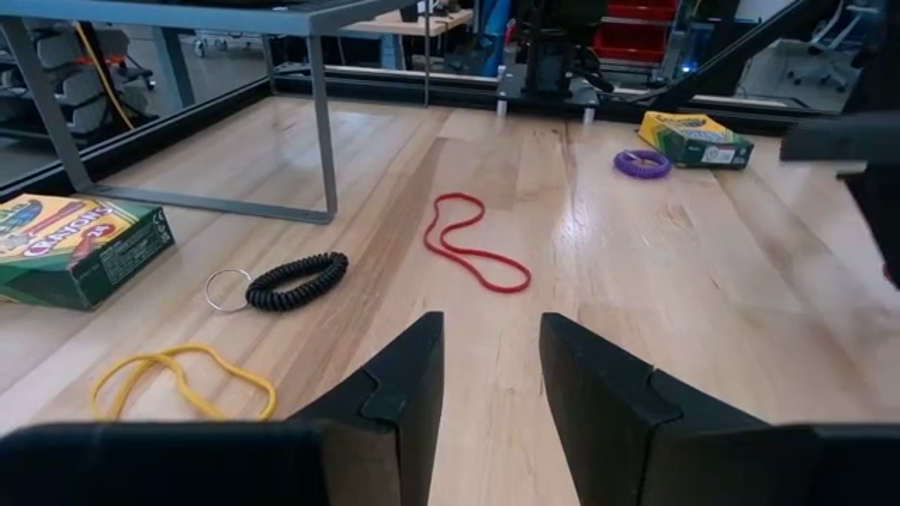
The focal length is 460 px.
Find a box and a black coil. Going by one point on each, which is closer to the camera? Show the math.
Box: pixel (79, 243), depth ≈ 24.7 cm
Black coil: pixel (326, 264), depth ≈ 27.7 cm
Depths: 24.7 < 27.7
Answer: box
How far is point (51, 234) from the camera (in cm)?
25.4
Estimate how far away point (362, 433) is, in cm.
4.6
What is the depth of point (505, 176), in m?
0.412
